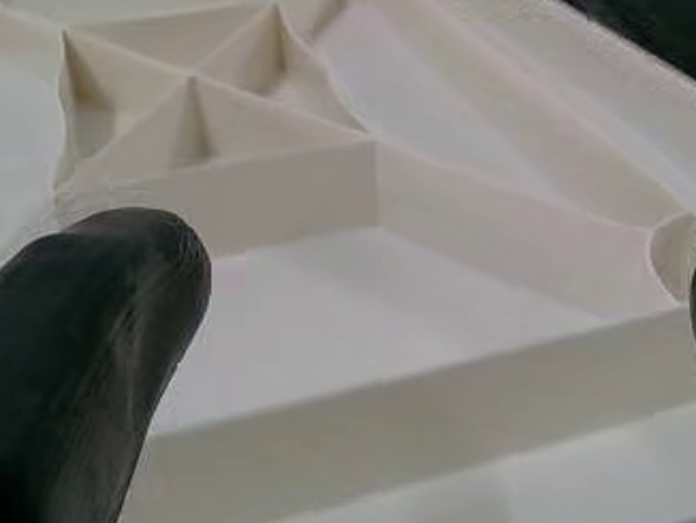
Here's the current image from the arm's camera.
Pixel (77, 344) closer than 1.5 inches to the lens?
Nope.
Pixel (22, 336) closer than 2 inches to the lens?
Nope.
Pixel (436, 509) closer than 4 inches to the lens?
Nope.
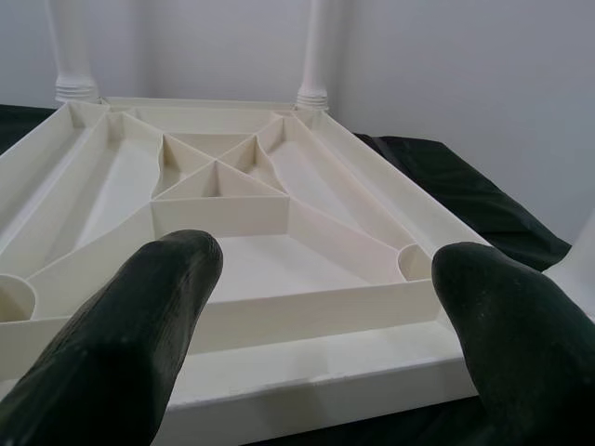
Pixel (543, 380) closer than 5 inches to the lens?
Yep.
Pixel (500, 337) closer than 6 inches to the lens?
Yep.
Pixel (266, 416) closer than 3 inches to the lens?
Nope.
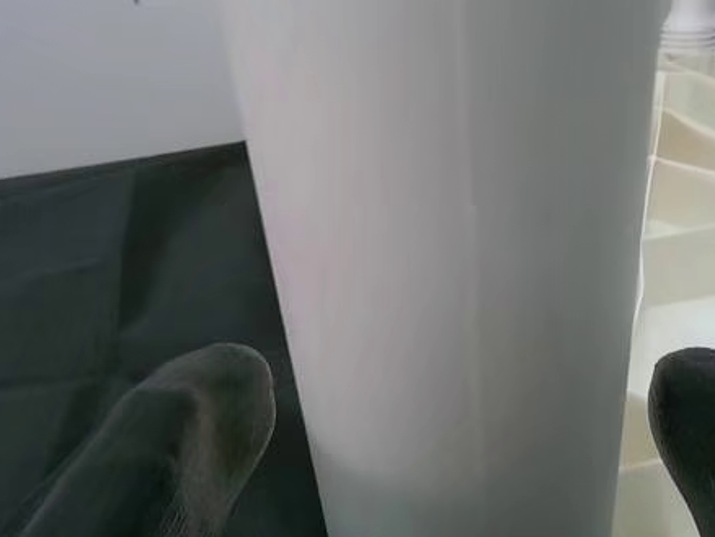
Pixel (20, 288) closer than 5.4 inches to the lens?
Nope.
Pixel (415, 325) closer than 1 inch to the lens?
Nope.
Pixel (64, 472) closer than 3.4 inches to the lens?
Yep.
